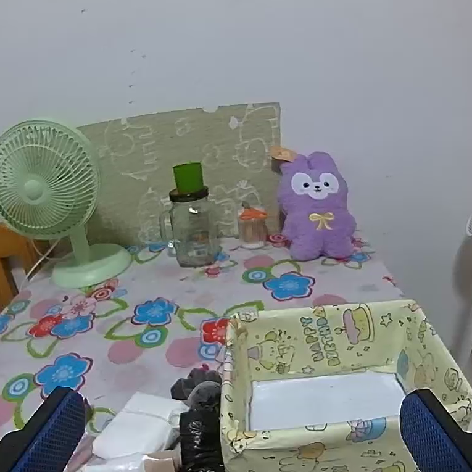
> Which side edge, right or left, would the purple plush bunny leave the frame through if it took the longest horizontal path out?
Left.
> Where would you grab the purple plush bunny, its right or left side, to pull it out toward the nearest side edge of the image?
Right.
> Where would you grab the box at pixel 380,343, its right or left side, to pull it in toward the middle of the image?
Left.
